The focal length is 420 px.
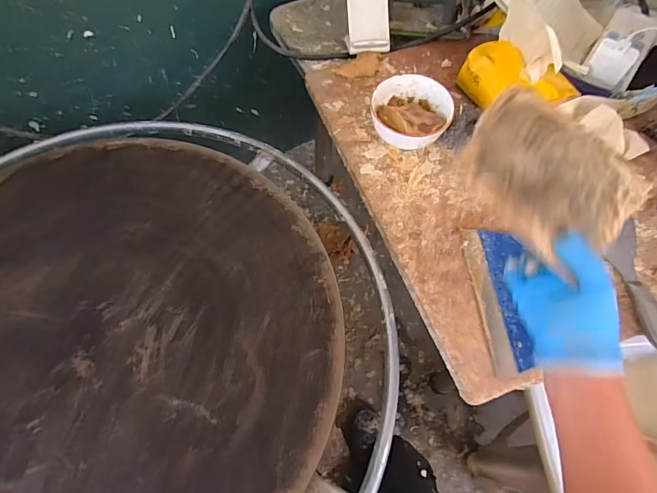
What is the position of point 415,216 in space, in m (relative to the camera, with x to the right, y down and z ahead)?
(0.120, -0.041, 0.581)

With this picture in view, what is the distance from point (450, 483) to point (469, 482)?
0.041 metres

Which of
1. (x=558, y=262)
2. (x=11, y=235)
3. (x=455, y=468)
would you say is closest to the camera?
(x=558, y=262)

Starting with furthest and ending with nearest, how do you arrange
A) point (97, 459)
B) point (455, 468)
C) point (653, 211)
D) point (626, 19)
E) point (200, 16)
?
point (455, 468)
point (200, 16)
point (626, 19)
point (653, 211)
point (97, 459)

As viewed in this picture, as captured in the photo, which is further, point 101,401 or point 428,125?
point 428,125

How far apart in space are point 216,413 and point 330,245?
2.472ft

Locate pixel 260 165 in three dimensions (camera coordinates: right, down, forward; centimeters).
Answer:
(-10.5, -12.5, 65.2)

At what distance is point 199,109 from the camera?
3.313 feet

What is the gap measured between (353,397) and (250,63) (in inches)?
32.31

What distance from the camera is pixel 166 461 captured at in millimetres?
429

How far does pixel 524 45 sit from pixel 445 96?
13.4 centimetres

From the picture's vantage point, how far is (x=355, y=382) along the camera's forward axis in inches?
39.62

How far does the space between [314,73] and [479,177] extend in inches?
17.25

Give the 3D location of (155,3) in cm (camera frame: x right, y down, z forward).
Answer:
(-31.3, -44.0, 76.9)

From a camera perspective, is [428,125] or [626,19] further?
[626,19]

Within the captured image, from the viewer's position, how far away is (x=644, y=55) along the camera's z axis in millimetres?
683

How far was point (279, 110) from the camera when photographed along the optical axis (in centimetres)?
115.2

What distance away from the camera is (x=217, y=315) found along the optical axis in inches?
19.54

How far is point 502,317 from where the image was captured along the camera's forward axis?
51.5 centimetres

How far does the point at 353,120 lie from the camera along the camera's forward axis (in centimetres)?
66.0

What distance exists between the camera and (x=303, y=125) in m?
1.229

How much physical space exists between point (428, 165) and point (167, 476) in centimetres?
50.8

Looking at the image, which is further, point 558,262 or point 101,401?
point 101,401
